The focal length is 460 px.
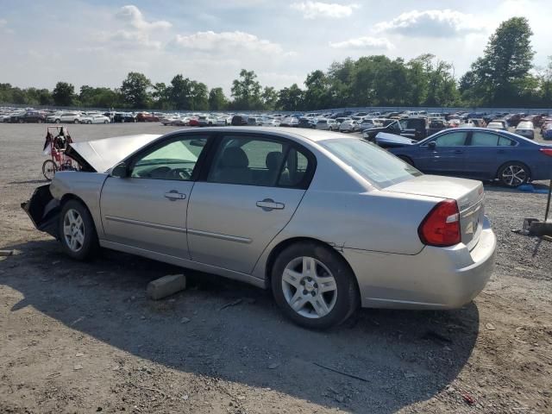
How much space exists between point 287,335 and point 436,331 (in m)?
1.23

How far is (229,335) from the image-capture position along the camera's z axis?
3.71 m

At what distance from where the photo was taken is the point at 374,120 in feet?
157

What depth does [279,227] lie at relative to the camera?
3.79 m

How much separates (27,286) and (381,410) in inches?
146

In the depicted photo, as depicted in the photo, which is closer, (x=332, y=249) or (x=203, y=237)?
(x=332, y=249)

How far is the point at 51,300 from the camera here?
4.36m

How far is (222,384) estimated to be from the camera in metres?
3.05

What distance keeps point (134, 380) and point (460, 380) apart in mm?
2179

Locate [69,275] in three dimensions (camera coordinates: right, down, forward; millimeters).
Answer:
(-2236, 742, 5020)

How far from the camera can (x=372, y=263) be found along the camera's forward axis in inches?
136

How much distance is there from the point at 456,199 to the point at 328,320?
1348 mm

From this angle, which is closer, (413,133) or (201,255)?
(201,255)

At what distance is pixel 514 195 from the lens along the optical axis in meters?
10.6

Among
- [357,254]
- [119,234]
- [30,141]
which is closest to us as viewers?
[357,254]

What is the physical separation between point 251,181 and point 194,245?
85cm

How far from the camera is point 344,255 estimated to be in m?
3.53

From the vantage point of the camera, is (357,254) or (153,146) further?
(153,146)

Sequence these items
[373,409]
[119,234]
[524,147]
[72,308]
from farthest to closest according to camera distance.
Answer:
[524,147]
[119,234]
[72,308]
[373,409]

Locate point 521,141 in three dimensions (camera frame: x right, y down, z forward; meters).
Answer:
(6.21, -1.67, 11.73)

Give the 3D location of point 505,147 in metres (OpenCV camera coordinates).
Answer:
(5.82, -1.52, 11.74)

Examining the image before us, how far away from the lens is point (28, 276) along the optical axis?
4.97 metres

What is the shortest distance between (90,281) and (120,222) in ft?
2.22
